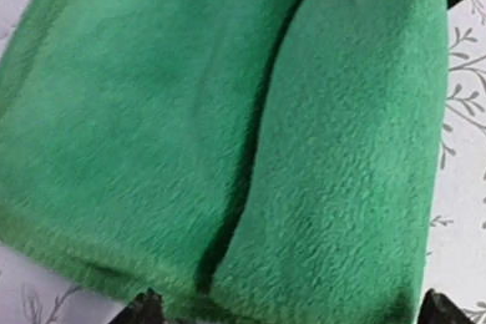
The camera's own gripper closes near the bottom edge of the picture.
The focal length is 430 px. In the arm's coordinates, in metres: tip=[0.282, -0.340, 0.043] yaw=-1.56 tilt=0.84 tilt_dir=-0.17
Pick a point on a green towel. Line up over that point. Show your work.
Green towel: at (178, 138)
Where the gripper would land: (292, 316)
Offset right in the picture ≈ -0.031 m
Offset up in the picture ≈ 0.050 m
Picture right, in the arm's axes = (cos(yaw), sin(yaw)) = (cos(-1.56), sin(-1.56)) = (0.011, -1.000)
Picture up, in the arm's axes = (-sin(yaw), cos(yaw)) = (1.000, 0.011)
Move = offset right · picture right + offset up · picture up = -0.031 · (0.011, -1.000) + 0.050 · (1.000, 0.011) = (0.050, 0.032) m
Goal = tip + move = (0.282, -0.340) + (0.050, 0.032) = (0.332, -0.308) m
Length of the move = √(0.050² + 0.032²) = 0.059 m
Lined up before the move (within 0.02 m)? 0.059 ≥ 0.02, so no
